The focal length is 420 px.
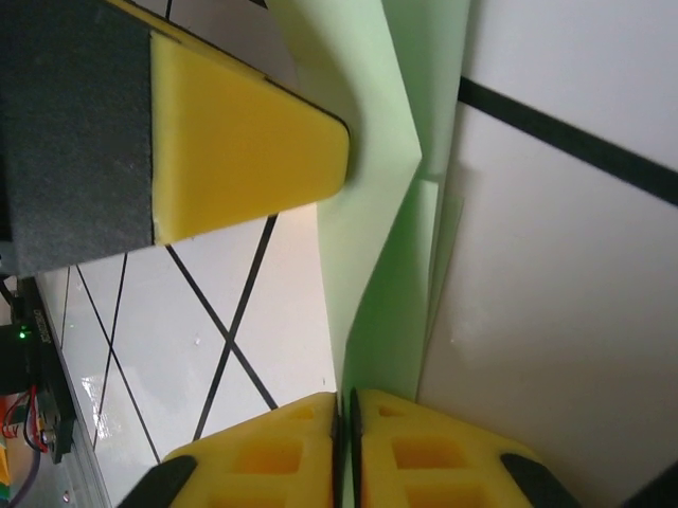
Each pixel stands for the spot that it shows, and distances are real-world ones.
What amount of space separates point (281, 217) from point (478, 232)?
59 millimetres

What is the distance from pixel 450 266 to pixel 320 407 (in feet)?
0.12

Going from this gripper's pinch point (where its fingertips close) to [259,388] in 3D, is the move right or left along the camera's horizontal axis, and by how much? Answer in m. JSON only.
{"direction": "left", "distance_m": 0.027}

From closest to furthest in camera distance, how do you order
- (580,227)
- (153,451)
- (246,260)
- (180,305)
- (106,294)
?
(580,227)
(246,260)
(180,305)
(153,451)
(106,294)

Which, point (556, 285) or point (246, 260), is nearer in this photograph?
point (556, 285)

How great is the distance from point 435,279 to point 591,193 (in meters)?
0.03

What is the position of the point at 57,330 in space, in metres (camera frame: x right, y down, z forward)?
(-0.238, 0.061, 0.352)

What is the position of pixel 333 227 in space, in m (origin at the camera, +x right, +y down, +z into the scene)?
(-0.001, -0.007, 0.096)

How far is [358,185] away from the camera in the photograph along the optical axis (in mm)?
89

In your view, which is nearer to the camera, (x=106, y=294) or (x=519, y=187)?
(x=519, y=187)

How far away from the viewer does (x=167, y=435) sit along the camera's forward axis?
18.9 centimetres

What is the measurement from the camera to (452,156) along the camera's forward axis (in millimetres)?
79

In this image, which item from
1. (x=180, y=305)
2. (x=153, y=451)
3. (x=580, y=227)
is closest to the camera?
(x=580, y=227)

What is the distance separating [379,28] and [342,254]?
0.05m

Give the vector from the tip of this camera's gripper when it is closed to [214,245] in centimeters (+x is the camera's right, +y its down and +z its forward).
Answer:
(-4.6, -3.9, 5.4)

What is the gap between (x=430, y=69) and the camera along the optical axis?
7.6 cm

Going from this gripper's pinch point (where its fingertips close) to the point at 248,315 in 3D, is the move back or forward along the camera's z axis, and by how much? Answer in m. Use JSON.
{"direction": "forward", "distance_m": 0.041}

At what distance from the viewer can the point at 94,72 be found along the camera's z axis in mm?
68

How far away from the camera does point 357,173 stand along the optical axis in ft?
0.29

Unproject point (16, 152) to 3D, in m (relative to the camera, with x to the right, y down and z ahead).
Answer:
(-0.058, -0.019, 0.074)

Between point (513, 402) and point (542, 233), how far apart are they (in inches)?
1.20

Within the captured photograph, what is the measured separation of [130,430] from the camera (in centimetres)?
22.7

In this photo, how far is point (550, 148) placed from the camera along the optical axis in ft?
0.22

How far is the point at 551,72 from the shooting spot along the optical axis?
6.6cm

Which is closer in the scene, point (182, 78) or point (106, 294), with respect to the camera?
point (182, 78)

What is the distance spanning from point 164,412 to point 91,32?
0.552 ft

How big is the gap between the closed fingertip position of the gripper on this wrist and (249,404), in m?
0.06
